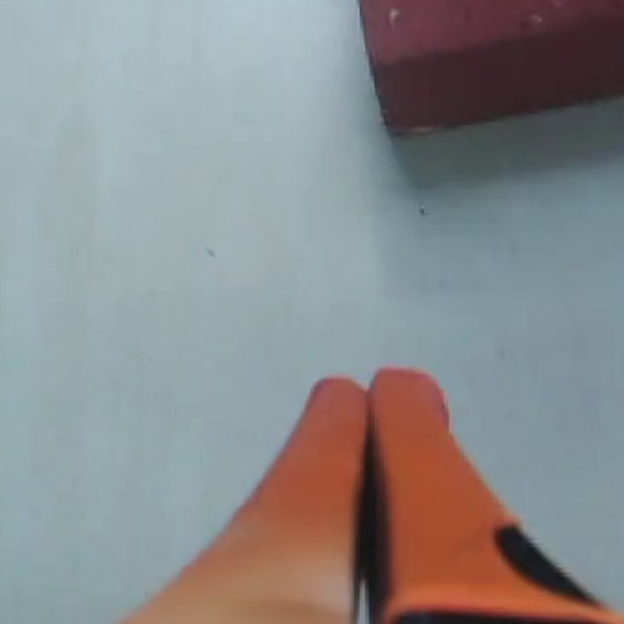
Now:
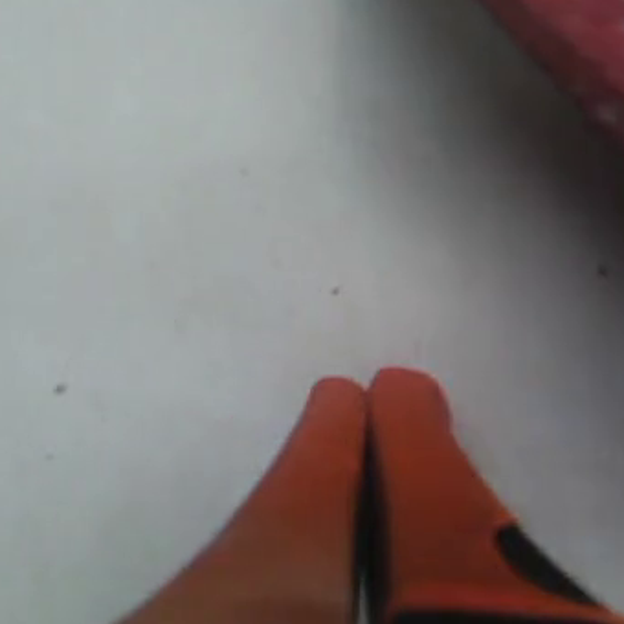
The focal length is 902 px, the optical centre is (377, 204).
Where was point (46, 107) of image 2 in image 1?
[302, 242]
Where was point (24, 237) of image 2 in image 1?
[287, 319]
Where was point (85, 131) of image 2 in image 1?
[326, 255]
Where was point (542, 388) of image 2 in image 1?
[610, 388]
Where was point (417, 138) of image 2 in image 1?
[523, 248]
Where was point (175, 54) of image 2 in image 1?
[379, 210]
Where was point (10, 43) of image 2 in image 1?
[281, 208]
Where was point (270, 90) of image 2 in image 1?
[436, 227]
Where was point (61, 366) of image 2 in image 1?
hidden
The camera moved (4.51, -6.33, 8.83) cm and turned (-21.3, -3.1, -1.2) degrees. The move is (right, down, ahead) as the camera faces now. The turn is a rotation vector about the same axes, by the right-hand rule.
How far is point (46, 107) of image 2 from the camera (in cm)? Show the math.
Match in image 1: (302, 242)
Lens distortion: small
With the camera's turn undone = (302, 242) rotated by (21.3, 3.1, 1.2) degrees = (352, -105)
Disparity in x = 352 − 46 = 306 px
Pixels from centre = 352 − 377 = -25 px
Depth = (focal length × move right − pixels from centre × move ahead) / disparity = (902 × 4.51 − (-25) × 8.83) / 306 = (4068.02 − (-220.75)) / 306 = 4288.77 / 306 = 14.0 cm
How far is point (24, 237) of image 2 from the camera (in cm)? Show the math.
Match in image 1: (287, 319)
Lens distortion: small
With the camera's turn undone = (287, 319) rotated by (21.3, 3.1, 1.2) degrees = (336, -23)
Disparity in x = 336 − 24 = 312 px
Pixels from centre = 336 − 377 = -41 px
Depth = (focal length × move right − pixels from centre × move ahead) / disparity = (902 × 4.51 − (-41) × 8.83) / 312 = (4068.02 − (-362.03)) / 312 = 4430.05 / 312 = 14.2 cm
